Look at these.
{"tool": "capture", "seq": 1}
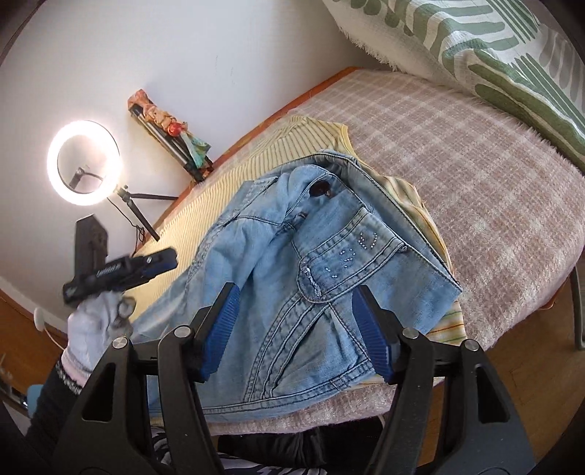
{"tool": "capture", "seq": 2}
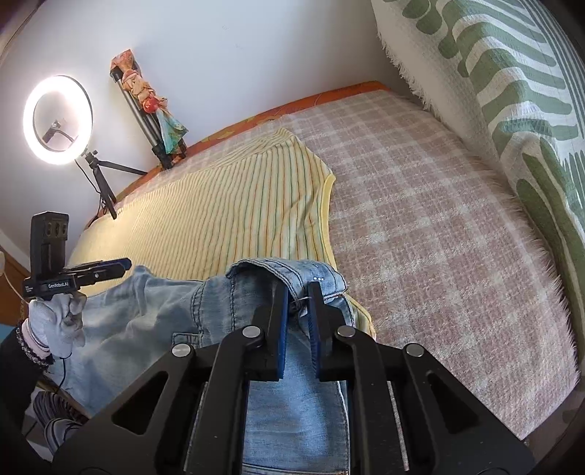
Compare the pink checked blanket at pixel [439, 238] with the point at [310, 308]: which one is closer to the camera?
The point at [310, 308]
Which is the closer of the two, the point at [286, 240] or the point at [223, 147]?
The point at [286, 240]
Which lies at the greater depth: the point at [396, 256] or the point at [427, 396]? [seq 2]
The point at [396, 256]
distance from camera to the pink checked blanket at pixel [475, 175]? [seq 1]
Approximately 17.6 centimeters
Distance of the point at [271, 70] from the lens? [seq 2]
Approximately 41.9 centimeters
